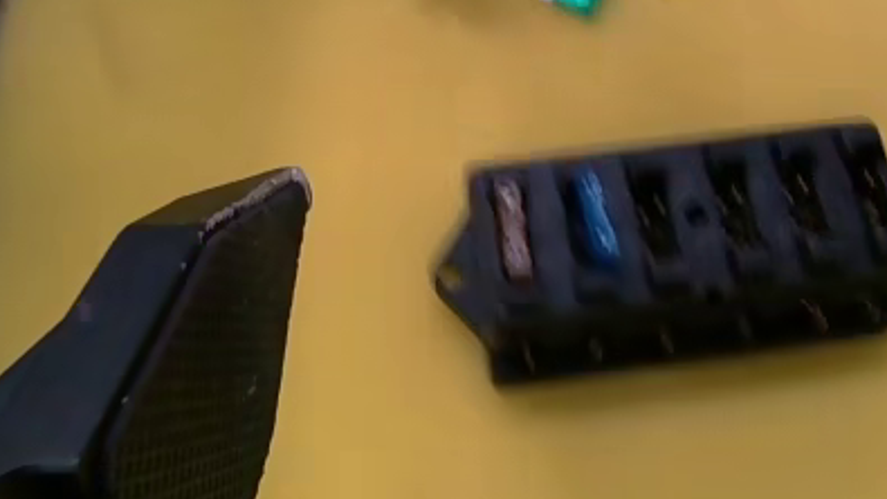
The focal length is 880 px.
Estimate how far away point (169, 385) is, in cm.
6.6
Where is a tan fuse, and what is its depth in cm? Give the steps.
Position in the image: (513, 228)
Opposite edges: (505, 176), (519, 280)
Size in the image = sqrt((519 - 505)^2 + (280 - 176)^2) = 105 px
Actual size ≈ 2.2 cm
Depth = focal length * actual size / size in the image = 880 * 2.2 / 105 = 18.4 cm
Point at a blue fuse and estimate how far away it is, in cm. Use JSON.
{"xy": [587, 219], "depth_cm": 17.6}
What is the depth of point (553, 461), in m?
0.185
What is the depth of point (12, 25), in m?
0.231
